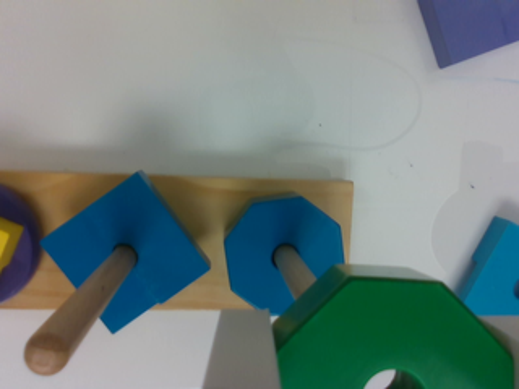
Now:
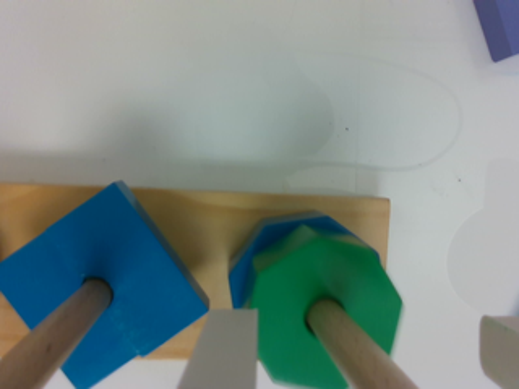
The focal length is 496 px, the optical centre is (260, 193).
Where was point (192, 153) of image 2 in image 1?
[194, 146]
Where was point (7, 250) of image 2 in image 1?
[51, 225]
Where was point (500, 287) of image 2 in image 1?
[445, 251]
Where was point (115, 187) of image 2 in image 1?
[138, 175]
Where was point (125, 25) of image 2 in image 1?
[139, 42]
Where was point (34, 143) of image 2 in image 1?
[68, 139]
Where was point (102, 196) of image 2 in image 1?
[128, 183]
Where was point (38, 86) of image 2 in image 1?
[69, 94]
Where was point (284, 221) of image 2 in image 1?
[268, 200]
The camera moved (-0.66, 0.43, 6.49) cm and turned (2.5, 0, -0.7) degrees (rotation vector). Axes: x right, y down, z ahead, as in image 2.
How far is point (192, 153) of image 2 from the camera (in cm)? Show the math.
In image 1: (194, 146)
Lens distortion: small
Corrected for the turn = (194, 146) rotated by (-2.5, 0, 0.7) degrees = (195, 167)
Parallax in y = 167 − 153 = 14 px
Pixels from centre = 167 − 193 = -26 px
Depth = (focal length × move down − pixels from centre × move ahead) / parallax = (496 × 0.43 − (-26) × 6.49) / 14 = (213.28 − (-168.74)) / 14 = 382.02 / 14 = 27.3 cm
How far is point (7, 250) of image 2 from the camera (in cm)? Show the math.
In image 1: (51, 225)
Lens distortion: small
Corrected for the turn = (51, 225) rotated by (-2.5, 0, 0.7) degrees = (50, 244)
Parallax in x = 50 − 7 = 43 px
Pixels from centre = 50 − 260 = -210 px
Depth = (focal length × move right − pixels from centre × move ahead) / parallax = (496 × (-0.66) − (-210) × 6.49) / 43 = (-327.36 − (-1362.9)) / 43 = 1035.54 / 43 = 24.1 cm
